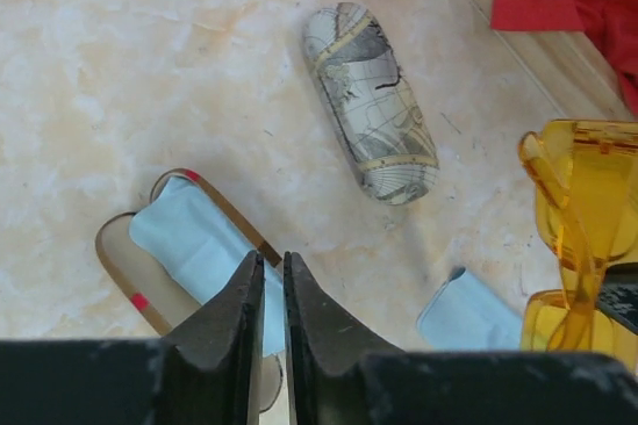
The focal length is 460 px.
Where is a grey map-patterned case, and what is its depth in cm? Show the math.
Position in the image: (367, 98)
Endpoints: (328, 7), (412, 200)
Size in pixels = √((412 - 328)² + (200 - 7)²) = 210 px
Physical size ≈ 15.5 cm
Distance = focal length · physical size / size in pixels = 460 · 15.5 / 210 = 34.0 cm
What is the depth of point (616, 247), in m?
0.169
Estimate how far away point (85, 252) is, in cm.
32.3
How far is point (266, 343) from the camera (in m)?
0.319
